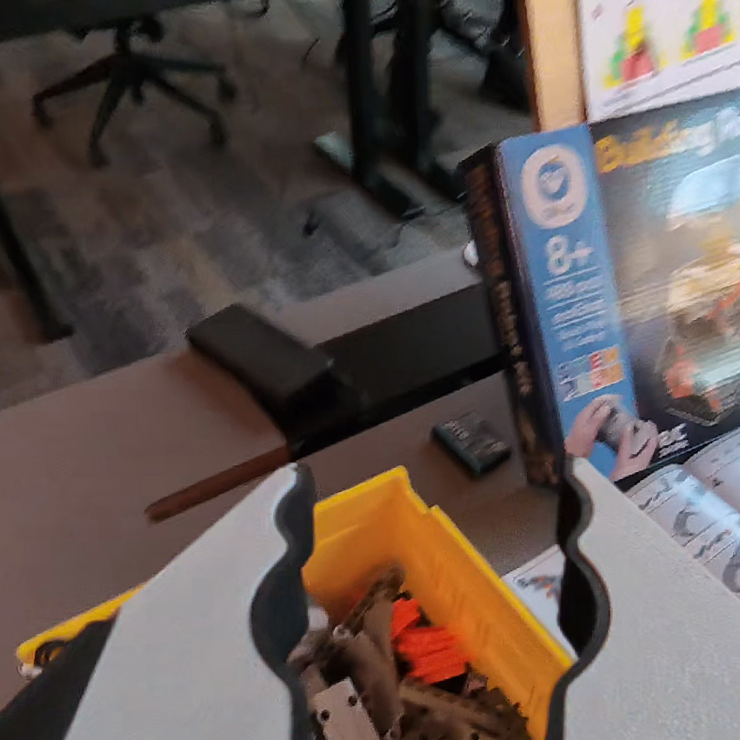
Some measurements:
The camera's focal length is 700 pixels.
1. How far away does pixel column 242, row 396 sit from the point where this was shot? Reply in plain English.
Seen from the camera, pixel column 242, row 396 lies at a depth of 601 mm.
2. How far away does pixel column 381, row 640 sit from the point where this was shot? Reply in plain English.
Seen from the camera, pixel column 381, row 640 lies at a depth of 362 mm.
3. How far away does pixel column 588, row 395 sit from the point where this was shot? Reply in plain English.
Seen from the camera, pixel column 588, row 395 lies at a depth of 456 mm.
